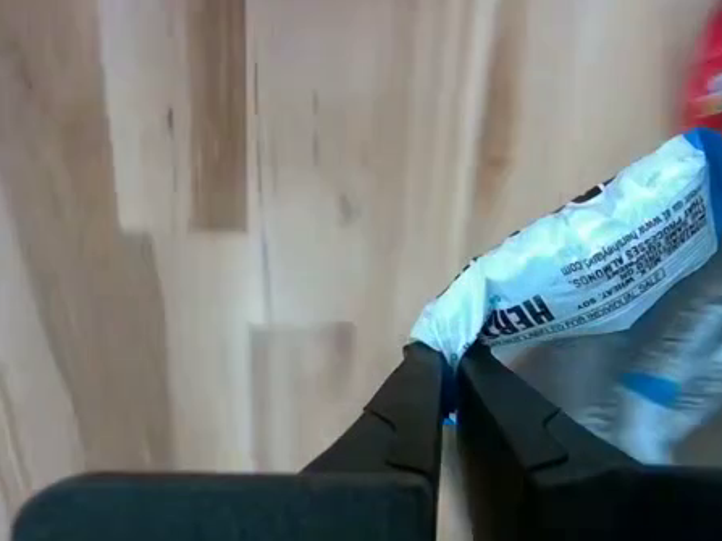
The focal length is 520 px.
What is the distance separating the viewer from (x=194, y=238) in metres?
0.199

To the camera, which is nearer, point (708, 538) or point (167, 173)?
point (708, 538)

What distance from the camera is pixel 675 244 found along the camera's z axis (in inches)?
3.91

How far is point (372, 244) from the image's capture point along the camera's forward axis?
0.213m

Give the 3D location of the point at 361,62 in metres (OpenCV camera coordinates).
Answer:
(0.000, -0.074, 0.187)

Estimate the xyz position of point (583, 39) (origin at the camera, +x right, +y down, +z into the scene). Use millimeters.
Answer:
(87, -90, 198)

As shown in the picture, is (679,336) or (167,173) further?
(679,336)

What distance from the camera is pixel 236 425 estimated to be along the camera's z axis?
0.232m

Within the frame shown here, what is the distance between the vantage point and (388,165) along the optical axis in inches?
7.96

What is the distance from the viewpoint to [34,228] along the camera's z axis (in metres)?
0.187

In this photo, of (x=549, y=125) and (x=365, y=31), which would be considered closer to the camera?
(x=365, y=31)

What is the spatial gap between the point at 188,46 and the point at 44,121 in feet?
0.170

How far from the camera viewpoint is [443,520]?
11.10 inches

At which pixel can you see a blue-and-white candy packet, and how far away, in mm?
(590, 262), 96 mm

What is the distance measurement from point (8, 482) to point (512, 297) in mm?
226

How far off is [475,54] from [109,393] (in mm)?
194

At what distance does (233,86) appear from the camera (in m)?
0.182
